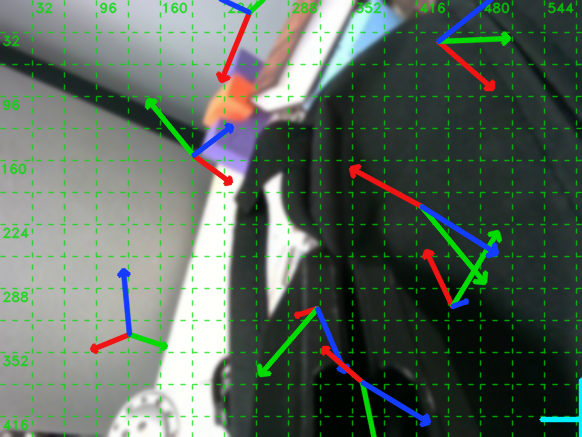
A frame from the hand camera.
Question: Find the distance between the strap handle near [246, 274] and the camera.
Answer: About 12 cm

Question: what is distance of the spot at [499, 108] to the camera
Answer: About 11 cm

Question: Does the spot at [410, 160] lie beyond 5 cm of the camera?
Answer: Yep

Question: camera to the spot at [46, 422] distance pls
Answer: About 60 cm

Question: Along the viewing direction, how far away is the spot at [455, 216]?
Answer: About 10 cm

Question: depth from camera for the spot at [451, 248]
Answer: About 10 cm

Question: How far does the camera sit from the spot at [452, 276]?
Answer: About 9 cm

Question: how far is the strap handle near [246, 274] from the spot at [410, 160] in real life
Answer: About 6 cm

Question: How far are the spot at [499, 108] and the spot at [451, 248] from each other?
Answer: About 5 cm

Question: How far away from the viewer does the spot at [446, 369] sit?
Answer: About 6 cm

